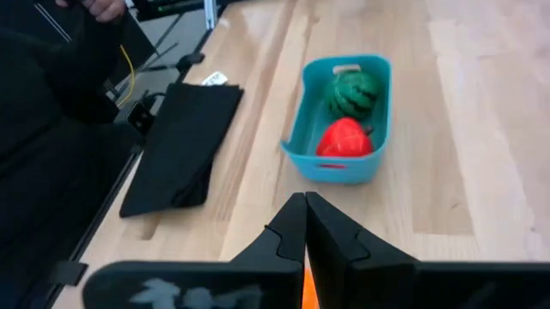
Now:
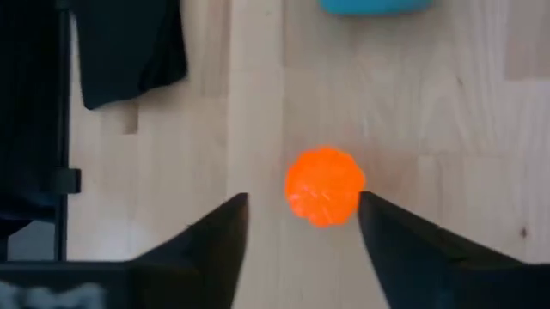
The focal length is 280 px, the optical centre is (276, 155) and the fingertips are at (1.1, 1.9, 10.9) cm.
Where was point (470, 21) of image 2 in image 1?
[390, 196]
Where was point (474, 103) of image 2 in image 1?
[396, 245]
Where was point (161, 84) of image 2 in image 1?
[183, 206]
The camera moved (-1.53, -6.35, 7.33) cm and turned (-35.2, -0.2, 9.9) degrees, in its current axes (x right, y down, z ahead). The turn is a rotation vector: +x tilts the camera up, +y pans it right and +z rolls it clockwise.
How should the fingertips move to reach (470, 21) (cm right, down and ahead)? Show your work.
Same point in image 1: (390, 196)
Lens distortion: small
With the camera's turn undone = (390, 196) rotated by (35.2, 0.2, -9.9) degrees = (396, -11)
Shift in x = 396 - 470 = -74 px
Pixels from centre = 396 - 276 = 120 px
Depth = (focal length * move right - pixels from centre * move ahead) / shift = (280 * (-1.53) - 120 * 7.33) / (-74) = (-428.4 - 879.6) / (-74) = -1308 / (-74) = 17.7 cm
Right of the camera ≈ 12.5 cm
Down from the camera ≈ -8.6 cm
From the fingertips = (right, down, depth) - fingertips = (12.5, -8.6, 17.7) - (1.1, 1.9, 10.9) = (11.4, -10.5, 6.8) cm
Between the fingers? no
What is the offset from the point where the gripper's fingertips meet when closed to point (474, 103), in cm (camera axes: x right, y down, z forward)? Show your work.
Same point in image 1: (396, 245)
Lens distortion: small
With the camera's turn undone = (396, 245) rotated by (35.2, 0.2, -9.9) degrees = (398, 45)
Shift in x = 398 - 474 = -76 px
Pixels from centre = 398 - 276 = 122 px
Depth = (focal length * move right - pixels from centre * move ahead) / shift = (280 * (-1.53) - 122 * 7.33) / (-76) = (-428.4 - 894.26) / (-76) = -1322.66 / (-76) = 17.4 cm
Right of the camera ≈ 12.5 cm
Down from the camera ≈ -3.3 cm
From the fingertips = (right, down, depth) - fingertips = (12.5, -3.3, 17.4) - (1.1, 1.9, 10.9) = (11.4, -5.2, 6.5) cm
Between the fingers? no
